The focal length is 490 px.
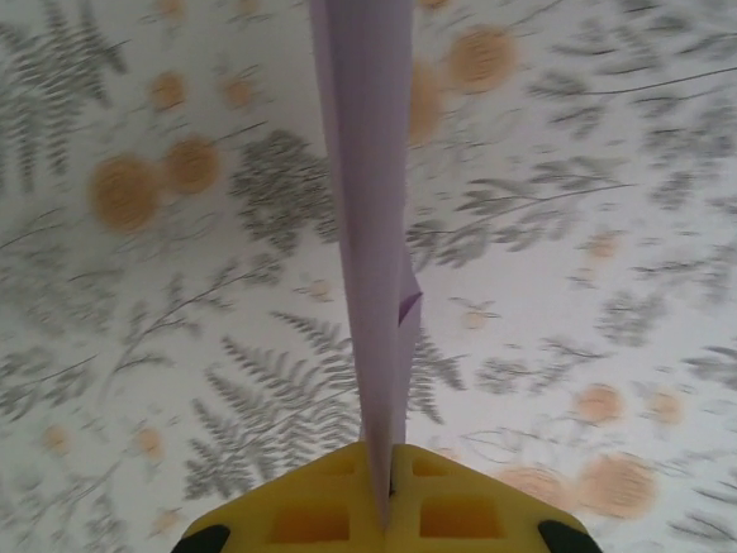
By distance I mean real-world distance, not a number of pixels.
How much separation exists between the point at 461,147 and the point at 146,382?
0.199 metres

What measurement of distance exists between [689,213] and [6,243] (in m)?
0.342

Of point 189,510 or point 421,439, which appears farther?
point 189,510

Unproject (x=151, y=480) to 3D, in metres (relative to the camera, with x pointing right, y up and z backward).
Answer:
(-0.116, -0.109, -0.260)

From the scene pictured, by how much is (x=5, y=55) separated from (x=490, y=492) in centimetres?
32.8

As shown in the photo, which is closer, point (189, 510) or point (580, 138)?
point (580, 138)

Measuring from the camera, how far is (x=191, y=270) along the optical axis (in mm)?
251

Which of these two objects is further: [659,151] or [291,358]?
[291,358]

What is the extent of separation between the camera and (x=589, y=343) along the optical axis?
215 millimetres

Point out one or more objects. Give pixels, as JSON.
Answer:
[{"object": "paper plane", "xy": [370, 211]}]

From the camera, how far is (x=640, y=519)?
213 mm

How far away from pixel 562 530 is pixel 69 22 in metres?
0.316

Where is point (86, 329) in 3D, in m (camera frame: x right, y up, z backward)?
(-0.152, -0.029, -0.265)

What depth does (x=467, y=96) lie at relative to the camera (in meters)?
0.222

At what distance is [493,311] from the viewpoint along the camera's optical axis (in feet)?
0.730

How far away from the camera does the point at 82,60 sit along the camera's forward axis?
0.851ft

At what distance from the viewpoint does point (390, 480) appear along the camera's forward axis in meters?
0.074

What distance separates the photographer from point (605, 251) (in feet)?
0.696
